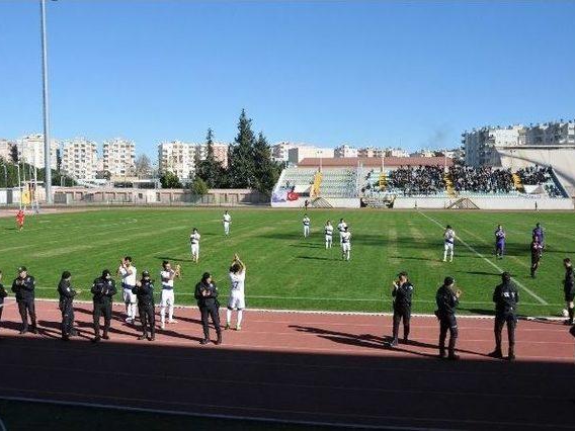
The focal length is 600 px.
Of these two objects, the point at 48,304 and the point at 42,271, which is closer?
the point at 48,304

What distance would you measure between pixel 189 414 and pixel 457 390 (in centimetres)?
454

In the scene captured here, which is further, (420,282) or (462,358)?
(420,282)

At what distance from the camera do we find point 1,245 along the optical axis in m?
31.4

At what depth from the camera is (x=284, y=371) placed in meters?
11.2

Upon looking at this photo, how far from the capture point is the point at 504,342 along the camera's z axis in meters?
13.1

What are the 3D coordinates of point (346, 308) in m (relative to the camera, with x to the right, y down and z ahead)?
(1.64, 2.57, 16.52)

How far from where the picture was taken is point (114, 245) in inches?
1218

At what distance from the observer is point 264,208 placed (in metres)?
68.0

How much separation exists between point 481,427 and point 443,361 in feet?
10.2

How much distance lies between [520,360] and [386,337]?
9.98 ft

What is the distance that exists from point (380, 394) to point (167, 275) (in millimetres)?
6443

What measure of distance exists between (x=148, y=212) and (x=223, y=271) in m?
40.3

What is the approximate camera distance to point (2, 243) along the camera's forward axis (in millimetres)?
32391

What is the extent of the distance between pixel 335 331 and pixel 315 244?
16.6m

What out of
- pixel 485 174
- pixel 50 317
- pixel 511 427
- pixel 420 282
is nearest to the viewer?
pixel 511 427

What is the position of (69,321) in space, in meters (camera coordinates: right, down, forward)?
(-5.02, 2.44, 13.82)

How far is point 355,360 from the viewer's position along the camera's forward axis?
12.0m

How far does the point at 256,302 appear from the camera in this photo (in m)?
17.4

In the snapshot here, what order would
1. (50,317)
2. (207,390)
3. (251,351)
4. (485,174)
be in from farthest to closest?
(485,174), (50,317), (251,351), (207,390)

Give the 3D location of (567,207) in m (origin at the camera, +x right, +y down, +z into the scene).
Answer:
(29.85, -0.81, 63.09)

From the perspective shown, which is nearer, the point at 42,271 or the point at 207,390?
the point at 207,390

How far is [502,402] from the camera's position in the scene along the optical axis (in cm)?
964
